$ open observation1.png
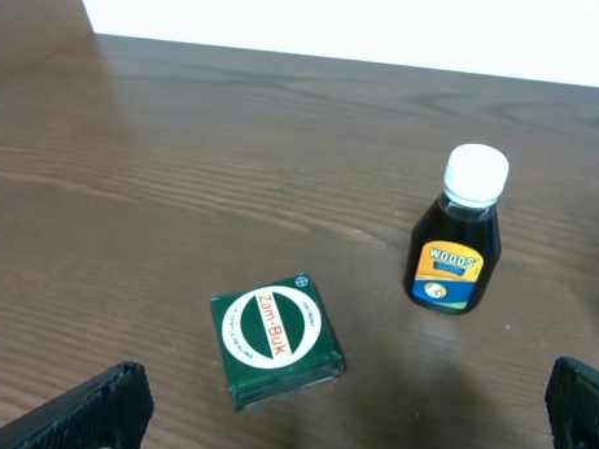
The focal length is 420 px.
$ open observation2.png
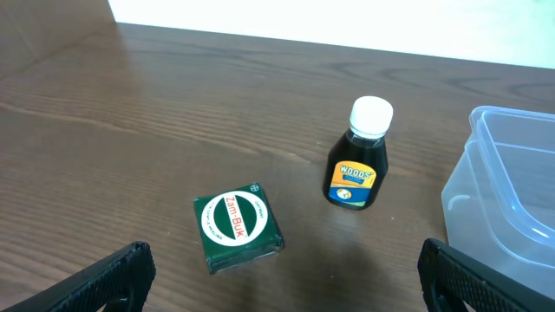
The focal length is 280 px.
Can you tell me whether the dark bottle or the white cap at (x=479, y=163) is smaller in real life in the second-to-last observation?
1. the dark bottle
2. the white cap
2.
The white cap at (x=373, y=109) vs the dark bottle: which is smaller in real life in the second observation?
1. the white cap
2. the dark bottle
1.
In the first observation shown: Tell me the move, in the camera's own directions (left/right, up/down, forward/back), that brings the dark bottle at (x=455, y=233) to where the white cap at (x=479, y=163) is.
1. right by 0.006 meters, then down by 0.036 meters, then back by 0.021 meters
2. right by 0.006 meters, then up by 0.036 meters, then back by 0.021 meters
2.
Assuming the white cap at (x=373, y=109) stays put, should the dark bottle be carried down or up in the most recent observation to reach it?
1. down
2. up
2.
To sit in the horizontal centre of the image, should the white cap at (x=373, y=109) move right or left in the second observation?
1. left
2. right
1.
